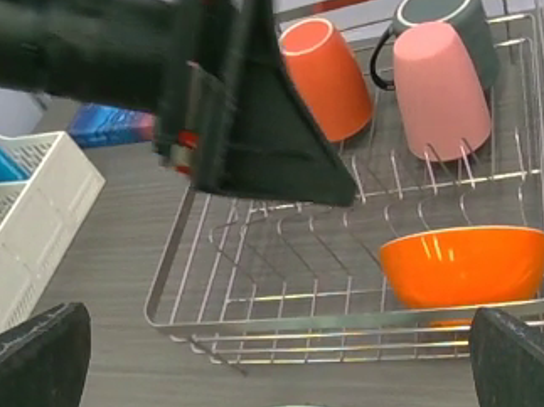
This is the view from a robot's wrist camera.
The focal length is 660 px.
If the camera rolled a half turn around its lens axis, which side of the image would the pink handleless cup be on, left or right? Answer: left
Where should a highlight box go to cover the bowl at column 448, row 268, right or left? Answer: right
Mirror this picture across its horizontal midline: is the bowl at column 448, row 268 now left or right of centre? Answer: right
